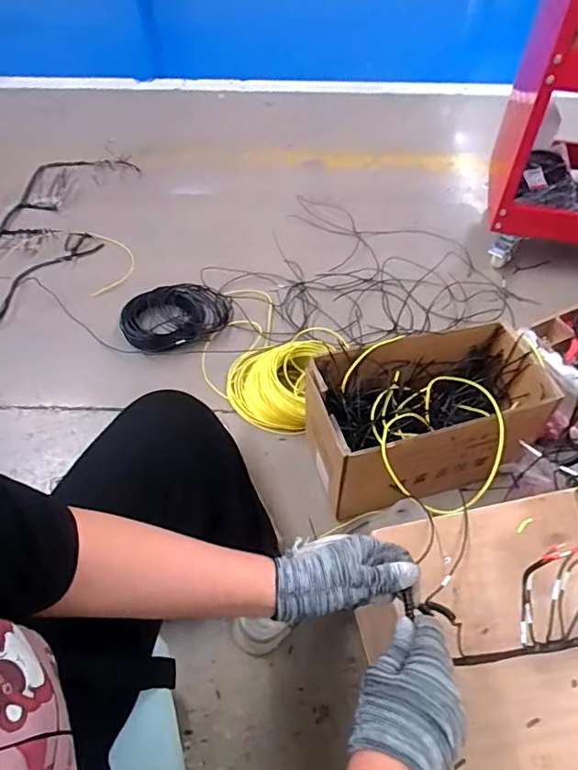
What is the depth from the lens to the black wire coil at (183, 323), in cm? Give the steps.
Edge pixels: (123, 334), (229, 298)
Actual span across the line of sight ≈ 28.3 cm
Span in pixels = √((229 - 123)² + (334 - 298)²) = 112 px
Focal length ≈ 520 px
Distance = focal length · actual span / span in pixels = 520 · 28.3 / 112 = 131.4 cm
